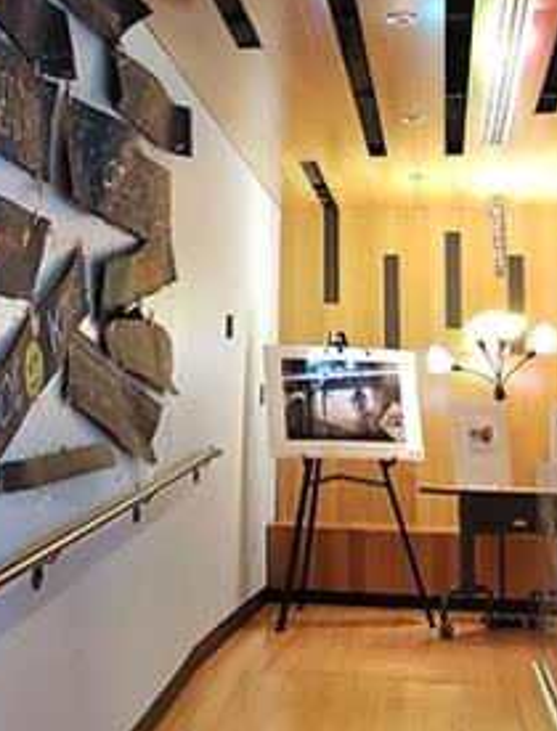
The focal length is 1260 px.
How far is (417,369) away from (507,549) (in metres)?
1.39

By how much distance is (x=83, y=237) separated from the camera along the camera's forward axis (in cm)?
375

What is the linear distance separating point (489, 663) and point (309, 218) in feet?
12.0

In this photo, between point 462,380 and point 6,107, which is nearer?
point 6,107

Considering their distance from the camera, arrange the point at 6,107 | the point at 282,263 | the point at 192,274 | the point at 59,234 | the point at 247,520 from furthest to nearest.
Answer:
the point at 282,263 → the point at 247,520 → the point at 192,274 → the point at 59,234 → the point at 6,107

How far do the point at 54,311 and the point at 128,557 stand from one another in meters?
1.44

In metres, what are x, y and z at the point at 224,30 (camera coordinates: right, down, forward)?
(-0.21, -1.30, 4.81)

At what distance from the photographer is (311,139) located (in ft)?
22.1

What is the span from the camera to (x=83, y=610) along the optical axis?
13.1 ft

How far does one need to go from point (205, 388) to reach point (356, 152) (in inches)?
69.9

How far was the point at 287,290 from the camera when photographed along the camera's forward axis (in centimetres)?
924

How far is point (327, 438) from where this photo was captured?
7819mm

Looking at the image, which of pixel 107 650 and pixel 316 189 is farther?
pixel 316 189

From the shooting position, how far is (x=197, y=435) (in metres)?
6.09

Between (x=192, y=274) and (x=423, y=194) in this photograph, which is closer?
(x=192, y=274)

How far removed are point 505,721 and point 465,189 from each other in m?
3.87

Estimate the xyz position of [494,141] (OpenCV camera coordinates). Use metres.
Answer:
(1.15, -1.20, 6.80)

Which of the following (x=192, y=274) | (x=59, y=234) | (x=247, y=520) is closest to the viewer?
(x=59, y=234)

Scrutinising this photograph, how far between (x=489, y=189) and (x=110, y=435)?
4.84m

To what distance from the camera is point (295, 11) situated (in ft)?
14.9

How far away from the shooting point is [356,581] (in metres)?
8.45

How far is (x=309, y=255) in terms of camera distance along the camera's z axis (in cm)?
921

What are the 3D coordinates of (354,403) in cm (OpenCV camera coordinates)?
(46, 23, 786)
